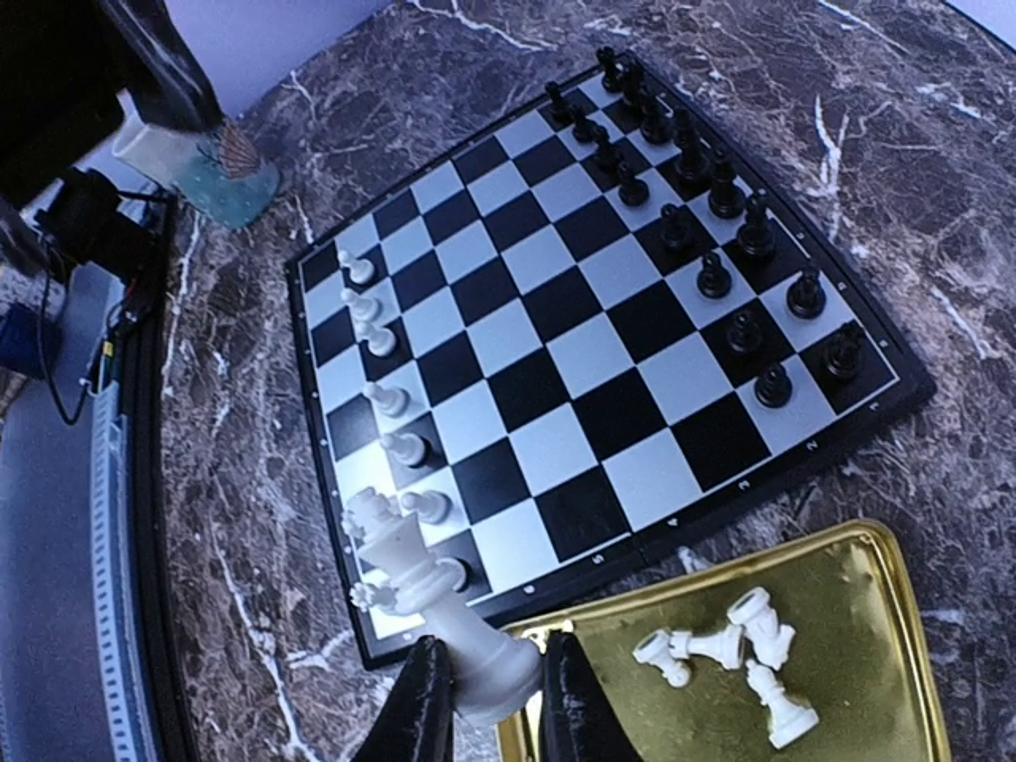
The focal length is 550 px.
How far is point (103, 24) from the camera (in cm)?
10.7
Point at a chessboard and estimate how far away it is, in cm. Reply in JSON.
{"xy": [629, 345], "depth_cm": 23.5}
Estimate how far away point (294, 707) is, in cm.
25.5
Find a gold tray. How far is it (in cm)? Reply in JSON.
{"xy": [837, 583], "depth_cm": 17.5}
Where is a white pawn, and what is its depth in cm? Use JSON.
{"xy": [389, 400], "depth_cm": 27.0}
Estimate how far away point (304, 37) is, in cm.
55.6
